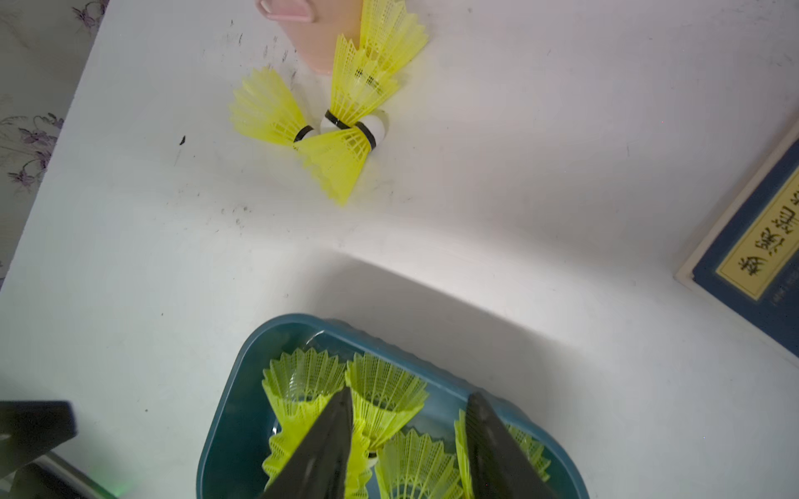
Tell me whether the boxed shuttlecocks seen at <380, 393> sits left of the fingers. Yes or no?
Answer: Yes.
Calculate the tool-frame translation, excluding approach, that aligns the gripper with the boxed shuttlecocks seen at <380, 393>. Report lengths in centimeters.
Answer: 1.5 centimeters to the left / 9.5 centimeters down.
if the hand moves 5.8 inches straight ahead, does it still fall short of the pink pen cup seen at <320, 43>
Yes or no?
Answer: Yes.
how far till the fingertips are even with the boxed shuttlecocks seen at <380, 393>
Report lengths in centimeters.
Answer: 7.9 centimeters.
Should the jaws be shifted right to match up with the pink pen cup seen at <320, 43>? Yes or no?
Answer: No.
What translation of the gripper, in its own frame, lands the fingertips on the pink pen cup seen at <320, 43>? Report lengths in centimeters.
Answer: 7.2 centimeters to the left / 12.9 centimeters up / 23.1 centimeters forward.
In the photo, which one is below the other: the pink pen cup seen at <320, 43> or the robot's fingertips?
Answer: The robot's fingertips.
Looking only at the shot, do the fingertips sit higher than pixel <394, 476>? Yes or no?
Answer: Yes.
